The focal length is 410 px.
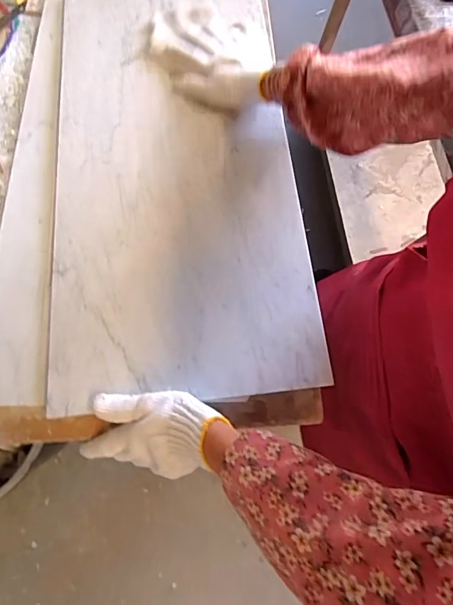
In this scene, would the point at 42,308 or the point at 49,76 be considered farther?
the point at 49,76

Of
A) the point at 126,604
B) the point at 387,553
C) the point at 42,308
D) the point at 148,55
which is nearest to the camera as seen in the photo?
the point at 387,553

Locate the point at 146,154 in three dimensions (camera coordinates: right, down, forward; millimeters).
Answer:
(-107, -199, 518)

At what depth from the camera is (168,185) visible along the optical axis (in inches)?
20.06

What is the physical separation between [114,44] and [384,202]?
95.1 centimetres

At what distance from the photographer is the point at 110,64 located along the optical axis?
1.784ft

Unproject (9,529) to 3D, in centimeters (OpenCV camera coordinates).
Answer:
(-55.0, 55.1, 115.8)

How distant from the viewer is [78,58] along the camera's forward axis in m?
0.538

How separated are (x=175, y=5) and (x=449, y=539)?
0.698 metres

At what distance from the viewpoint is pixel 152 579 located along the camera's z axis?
120.4 cm

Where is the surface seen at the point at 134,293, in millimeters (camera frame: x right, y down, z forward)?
(-107, -15, 480)

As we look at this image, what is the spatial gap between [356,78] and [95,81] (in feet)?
1.226

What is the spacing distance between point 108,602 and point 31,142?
1150 millimetres

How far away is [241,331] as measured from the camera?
484mm

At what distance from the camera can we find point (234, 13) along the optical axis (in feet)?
1.879

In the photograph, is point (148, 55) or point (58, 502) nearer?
point (148, 55)

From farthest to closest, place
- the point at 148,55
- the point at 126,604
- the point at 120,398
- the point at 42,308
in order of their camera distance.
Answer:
the point at 126,604 > the point at 148,55 > the point at 42,308 > the point at 120,398

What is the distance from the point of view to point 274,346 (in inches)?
18.98

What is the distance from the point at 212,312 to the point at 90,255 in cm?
15.9

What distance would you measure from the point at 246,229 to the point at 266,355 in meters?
0.150

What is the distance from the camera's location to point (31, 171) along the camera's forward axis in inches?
20.35

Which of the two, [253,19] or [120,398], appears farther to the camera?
[253,19]

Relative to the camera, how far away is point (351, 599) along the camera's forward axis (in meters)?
0.287
